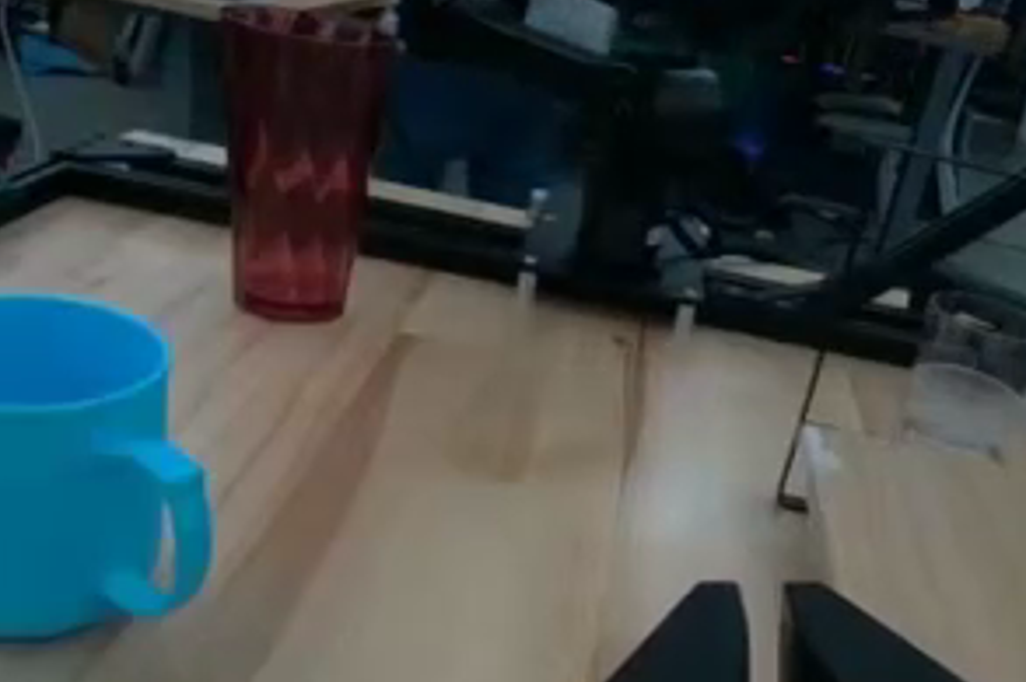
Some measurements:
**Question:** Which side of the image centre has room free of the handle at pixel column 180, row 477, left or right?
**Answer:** right

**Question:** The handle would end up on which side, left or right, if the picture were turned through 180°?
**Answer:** right

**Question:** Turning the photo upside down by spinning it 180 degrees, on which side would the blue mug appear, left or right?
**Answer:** right

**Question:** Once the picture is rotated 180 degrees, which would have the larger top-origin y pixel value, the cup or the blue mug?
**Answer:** the cup

